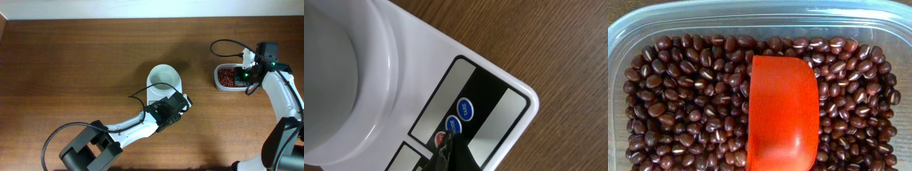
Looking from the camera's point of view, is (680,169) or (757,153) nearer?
(757,153)

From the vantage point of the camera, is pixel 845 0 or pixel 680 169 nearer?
pixel 845 0

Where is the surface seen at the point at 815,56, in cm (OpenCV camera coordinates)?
(2.7, -1.4, 13.1)

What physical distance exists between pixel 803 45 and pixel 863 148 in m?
0.064

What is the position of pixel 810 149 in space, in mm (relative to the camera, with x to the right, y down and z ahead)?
(20, 25, 107)

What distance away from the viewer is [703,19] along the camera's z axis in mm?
118

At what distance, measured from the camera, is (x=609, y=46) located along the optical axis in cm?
11.6

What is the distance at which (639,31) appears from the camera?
11.9 cm

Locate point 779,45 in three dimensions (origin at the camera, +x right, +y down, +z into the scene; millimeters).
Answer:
(8, -18, 125)

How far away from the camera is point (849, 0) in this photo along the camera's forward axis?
107 mm

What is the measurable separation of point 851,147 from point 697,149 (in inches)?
3.14

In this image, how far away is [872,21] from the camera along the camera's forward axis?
11.4 cm

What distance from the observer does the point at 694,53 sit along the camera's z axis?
128mm

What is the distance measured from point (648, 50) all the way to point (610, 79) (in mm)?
21

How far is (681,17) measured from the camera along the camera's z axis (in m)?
0.117

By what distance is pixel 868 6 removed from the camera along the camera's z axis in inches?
4.19

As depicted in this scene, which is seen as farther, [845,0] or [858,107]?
[858,107]

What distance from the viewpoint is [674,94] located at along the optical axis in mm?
130

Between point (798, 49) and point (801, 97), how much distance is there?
0.030 meters

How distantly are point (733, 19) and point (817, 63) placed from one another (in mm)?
46

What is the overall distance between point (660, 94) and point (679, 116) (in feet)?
0.046
